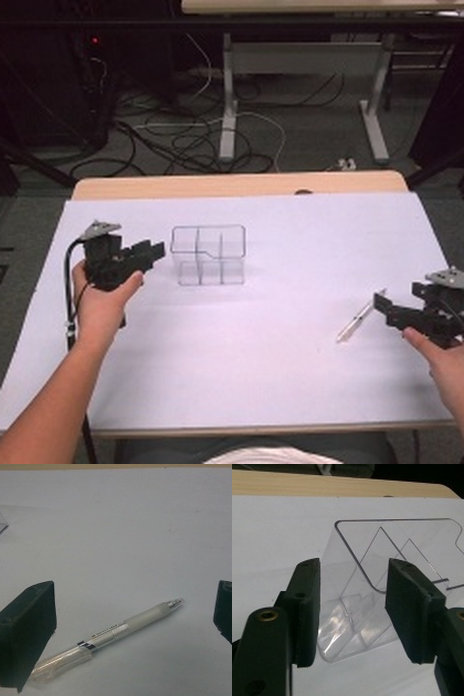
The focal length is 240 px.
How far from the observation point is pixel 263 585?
0.23 m

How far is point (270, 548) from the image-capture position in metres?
0.26

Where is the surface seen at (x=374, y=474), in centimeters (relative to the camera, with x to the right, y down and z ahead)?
(15.7, -61.9, 140.3)

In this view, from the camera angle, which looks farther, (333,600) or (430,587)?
(333,600)

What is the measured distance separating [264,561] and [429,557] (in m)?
0.17

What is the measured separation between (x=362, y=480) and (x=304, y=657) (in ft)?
1.53

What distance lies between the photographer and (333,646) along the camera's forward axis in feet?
0.61

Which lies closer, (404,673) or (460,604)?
(404,673)

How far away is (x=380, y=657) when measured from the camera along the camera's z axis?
22.1cm

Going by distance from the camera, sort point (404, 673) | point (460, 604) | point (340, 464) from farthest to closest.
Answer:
1. point (340, 464)
2. point (460, 604)
3. point (404, 673)

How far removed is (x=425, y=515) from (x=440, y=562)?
232 millimetres

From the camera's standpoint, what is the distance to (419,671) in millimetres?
226

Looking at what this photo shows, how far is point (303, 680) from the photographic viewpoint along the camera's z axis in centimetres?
18.4

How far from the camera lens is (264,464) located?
1563 mm

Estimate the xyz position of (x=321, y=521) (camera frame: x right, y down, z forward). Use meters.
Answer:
(-0.037, -0.078, 0.319)

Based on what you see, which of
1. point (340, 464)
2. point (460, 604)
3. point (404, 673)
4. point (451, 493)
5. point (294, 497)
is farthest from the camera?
point (340, 464)

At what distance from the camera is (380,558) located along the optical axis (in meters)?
0.20

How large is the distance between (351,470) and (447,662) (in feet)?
6.77

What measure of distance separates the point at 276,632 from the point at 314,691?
5.38 inches

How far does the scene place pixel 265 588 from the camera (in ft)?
0.74

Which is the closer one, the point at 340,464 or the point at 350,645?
the point at 350,645

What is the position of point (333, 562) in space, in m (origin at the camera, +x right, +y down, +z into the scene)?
(-0.011, -0.012, 0.166)

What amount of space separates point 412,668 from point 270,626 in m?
0.19
